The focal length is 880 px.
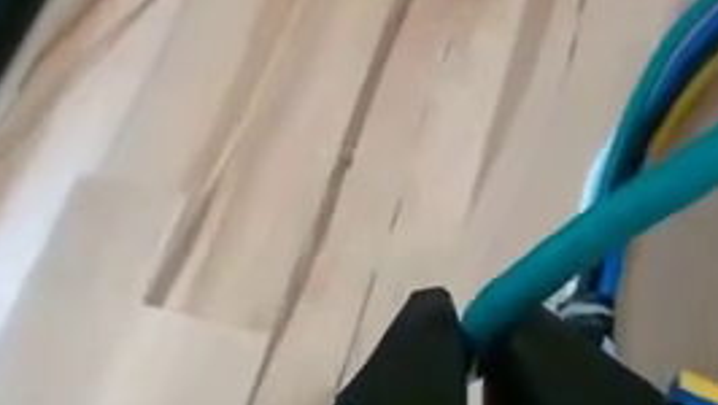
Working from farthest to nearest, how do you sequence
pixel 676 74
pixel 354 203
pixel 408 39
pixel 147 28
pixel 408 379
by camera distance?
pixel 147 28
pixel 408 39
pixel 354 203
pixel 676 74
pixel 408 379

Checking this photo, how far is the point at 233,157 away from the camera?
0.28 m

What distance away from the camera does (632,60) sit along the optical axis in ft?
0.83

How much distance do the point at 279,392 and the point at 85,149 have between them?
115 mm

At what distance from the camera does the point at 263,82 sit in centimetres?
28.7

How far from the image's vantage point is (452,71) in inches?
10.60

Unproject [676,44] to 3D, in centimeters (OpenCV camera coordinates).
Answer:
(8.7, -4.3, 23.6)

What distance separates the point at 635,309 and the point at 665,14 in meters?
0.10

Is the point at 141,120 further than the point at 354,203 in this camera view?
Yes

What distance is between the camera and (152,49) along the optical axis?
308mm

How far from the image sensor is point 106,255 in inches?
10.63

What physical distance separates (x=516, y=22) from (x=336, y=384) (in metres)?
0.12

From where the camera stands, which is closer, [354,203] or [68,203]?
[354,203]

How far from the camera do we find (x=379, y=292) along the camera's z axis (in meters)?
0.24

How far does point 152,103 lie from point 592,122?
14.5 cm

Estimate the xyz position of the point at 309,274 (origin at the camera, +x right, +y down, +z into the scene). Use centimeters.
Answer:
(-1.4, 2.0, 24.8)

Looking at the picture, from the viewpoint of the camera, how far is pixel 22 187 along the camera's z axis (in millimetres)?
292
